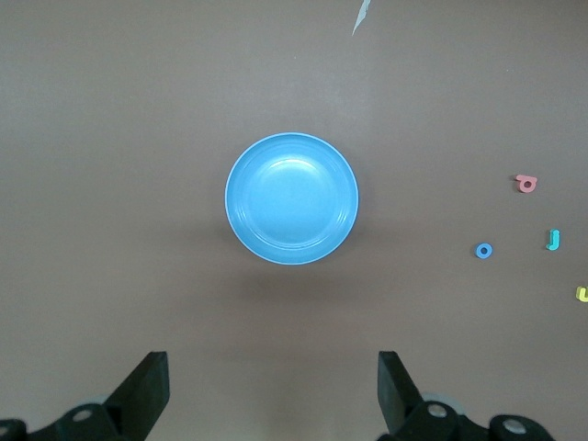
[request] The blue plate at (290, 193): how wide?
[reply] It measures about 197 mm.
